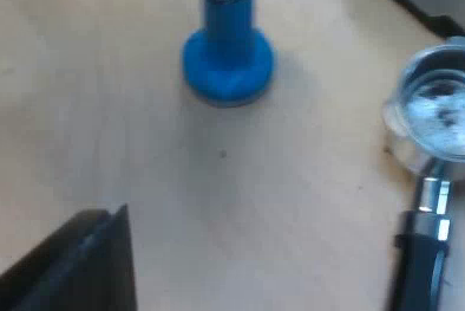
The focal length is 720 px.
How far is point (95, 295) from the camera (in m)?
0.09
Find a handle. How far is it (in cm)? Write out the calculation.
Pixel: (414, 299)
Edges: (392, 292), (438, 298)
Size in pixels = sqrt((438 - 392)**2 + (298 - 292)**2) = 46 px
Physical size ~ 2.0 cm
Distance from the camera = focal length * physical size / size in pixels = 720 * 2.0 / 46 = 31.3 cm
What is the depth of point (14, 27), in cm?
40.1
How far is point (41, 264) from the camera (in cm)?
8.5
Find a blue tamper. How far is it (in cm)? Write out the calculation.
Pixel: (228, 59)
Edges: (191, 36), (263, 36)
Size in pixels = 263 - 191 = 72 px
Physical size ~ 3.9 cm
Distance from the camera = focal length * physical size / size in pixels = 720 * 3.9 / 72 = 39.0 cm
